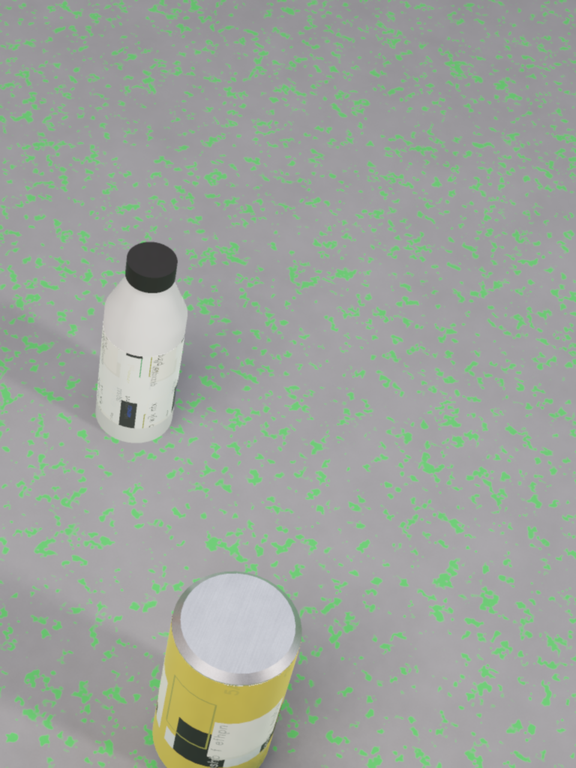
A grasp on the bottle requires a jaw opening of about 4.9 centimetres.
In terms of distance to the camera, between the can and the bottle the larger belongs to the bottle.
